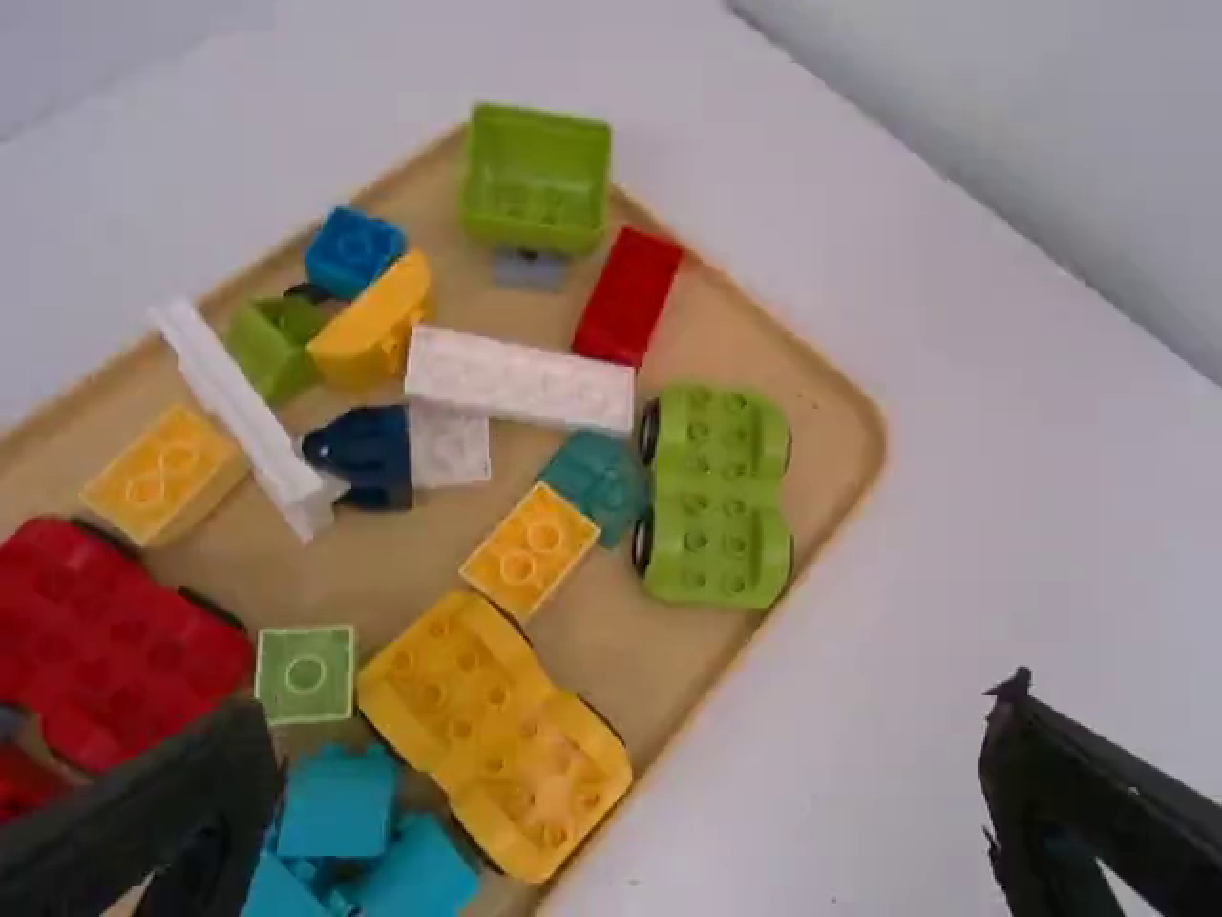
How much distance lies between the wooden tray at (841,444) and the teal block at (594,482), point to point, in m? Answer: They're about 0.123 m apart.
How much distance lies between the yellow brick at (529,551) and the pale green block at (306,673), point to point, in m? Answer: They're about 0.089 m apart.
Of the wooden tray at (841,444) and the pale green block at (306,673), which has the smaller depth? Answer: The pale green block is closer.
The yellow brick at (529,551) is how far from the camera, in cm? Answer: It's about 28.9 cm away.
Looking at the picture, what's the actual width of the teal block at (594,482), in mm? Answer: Approximately 43 mm.
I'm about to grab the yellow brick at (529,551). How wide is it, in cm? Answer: Around 3.3 cm across.
